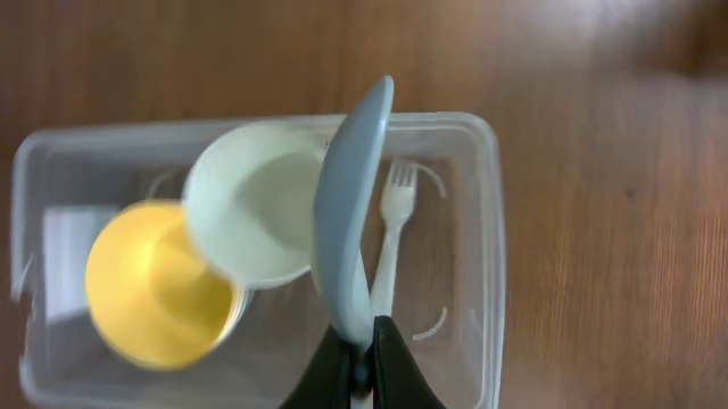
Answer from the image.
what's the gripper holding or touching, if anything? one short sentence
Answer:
It's holding a curved blue-grey object, seen nearly edge-on.
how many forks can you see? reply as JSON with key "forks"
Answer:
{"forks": 1}
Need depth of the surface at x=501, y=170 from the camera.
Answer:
Roughly 296 mm
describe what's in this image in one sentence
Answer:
A dark gripper holds a curved blue-grey object over a clear plastic bin containing a yellow bowl, a white bowl and a white fork, on a brown wooden surface.
